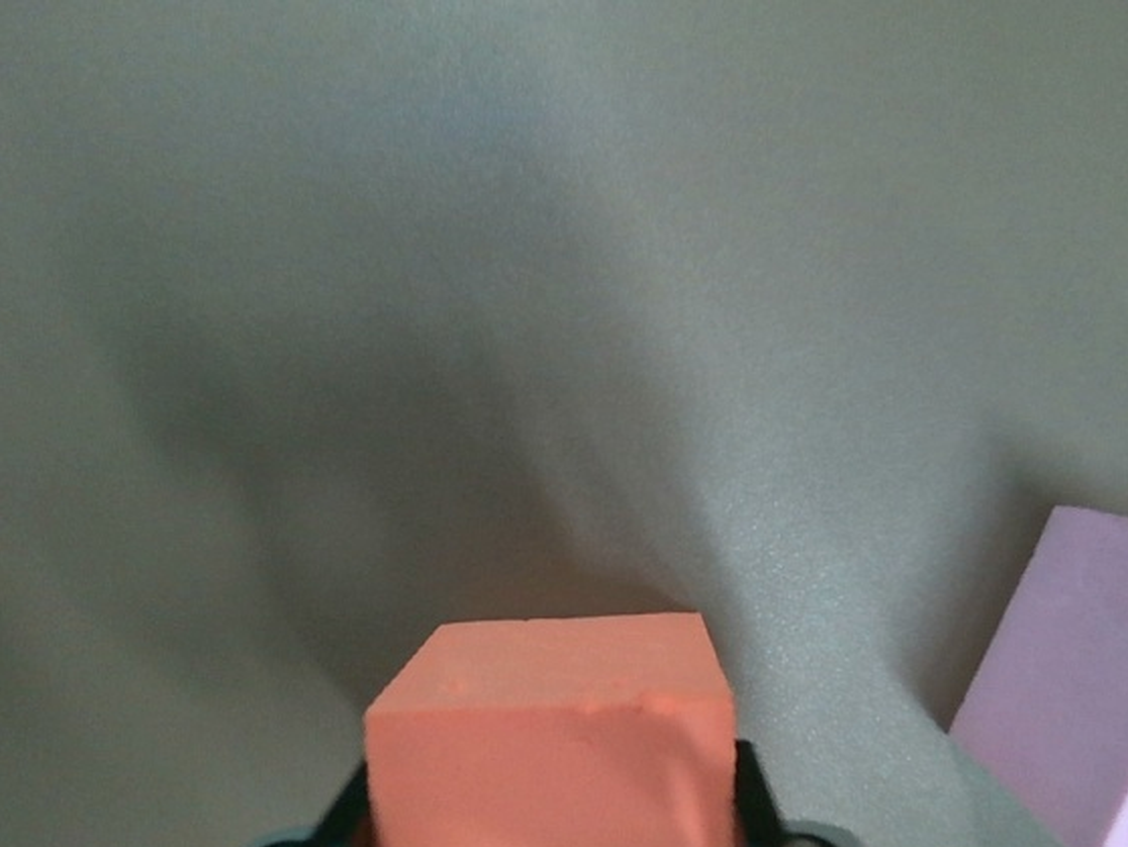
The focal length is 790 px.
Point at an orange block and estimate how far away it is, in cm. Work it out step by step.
Position in the image: (554, 757)
Opposite edges: (370, 792), (732, 792)
Span in the image = 732 − 370 = 362 px
Physical span ≈ 5.7 cm
Distance = focal length × physical span ÷ span in the image = 790 × 5.7 ÷ 362 = 12.4 cm
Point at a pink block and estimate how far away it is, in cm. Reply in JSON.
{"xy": [1110, 702], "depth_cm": 14.3}
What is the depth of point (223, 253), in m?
0.178
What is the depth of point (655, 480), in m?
0.182
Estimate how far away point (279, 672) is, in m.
0.183
